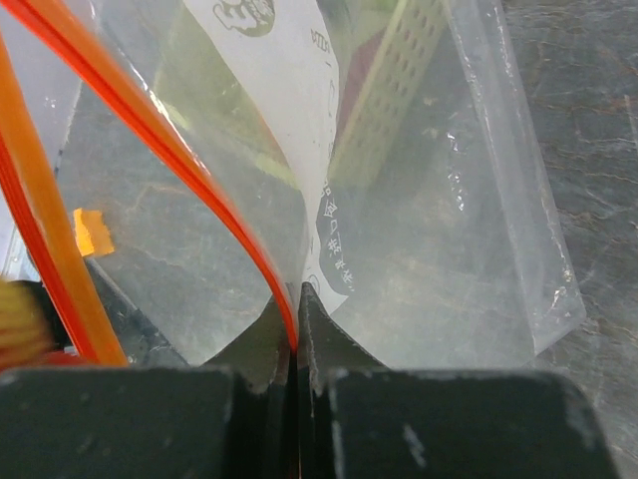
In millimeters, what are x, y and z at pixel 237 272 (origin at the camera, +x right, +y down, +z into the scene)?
(-83, 34, 436)

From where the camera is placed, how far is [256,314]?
423mm

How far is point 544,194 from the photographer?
289mm

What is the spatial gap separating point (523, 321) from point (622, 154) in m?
0.120

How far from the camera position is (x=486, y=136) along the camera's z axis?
308mm

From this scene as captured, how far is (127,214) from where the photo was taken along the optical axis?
0.539 metres

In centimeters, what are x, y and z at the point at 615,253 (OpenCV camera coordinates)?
(18.0, 0.9, 26.9)

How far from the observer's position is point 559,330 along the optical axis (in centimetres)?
28.4

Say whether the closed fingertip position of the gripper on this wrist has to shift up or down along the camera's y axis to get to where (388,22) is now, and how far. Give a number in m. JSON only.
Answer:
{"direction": "up", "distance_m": 0.137}

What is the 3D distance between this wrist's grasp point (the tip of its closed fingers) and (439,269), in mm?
202

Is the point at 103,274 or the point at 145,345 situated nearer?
the point at 145,345

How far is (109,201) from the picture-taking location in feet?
1.843

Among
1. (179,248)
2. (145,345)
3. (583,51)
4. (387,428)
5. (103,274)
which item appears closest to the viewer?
(387,428)

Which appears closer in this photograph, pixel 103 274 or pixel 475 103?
pixel 475 103

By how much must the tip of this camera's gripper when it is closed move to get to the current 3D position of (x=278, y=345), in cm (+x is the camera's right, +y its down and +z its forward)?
(0.0, 0.5, -5.9)

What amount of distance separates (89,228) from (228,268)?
23.9 cm

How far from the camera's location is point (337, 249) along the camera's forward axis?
1.211ft

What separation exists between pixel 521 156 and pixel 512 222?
0.045 m

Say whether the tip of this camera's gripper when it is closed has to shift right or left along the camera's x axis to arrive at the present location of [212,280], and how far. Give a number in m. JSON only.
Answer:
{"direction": "left", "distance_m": 0.105}

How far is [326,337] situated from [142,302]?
0.485 metres

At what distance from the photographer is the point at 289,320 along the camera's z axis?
0.347 feet

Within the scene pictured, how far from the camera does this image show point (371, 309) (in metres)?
0.356

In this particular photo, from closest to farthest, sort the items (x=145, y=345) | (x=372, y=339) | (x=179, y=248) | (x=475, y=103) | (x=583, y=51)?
(x=583, y=51) → (x=475, y=103) → (x=372, y=339) → (x=179, y=248) → (x=145, y=345)

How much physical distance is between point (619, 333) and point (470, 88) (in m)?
0.187

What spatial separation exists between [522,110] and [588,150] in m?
0.048

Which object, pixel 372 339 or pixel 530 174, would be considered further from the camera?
pixel 372 339

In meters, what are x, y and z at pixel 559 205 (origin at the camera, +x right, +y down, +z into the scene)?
(0.155, -0.022, 0.284)
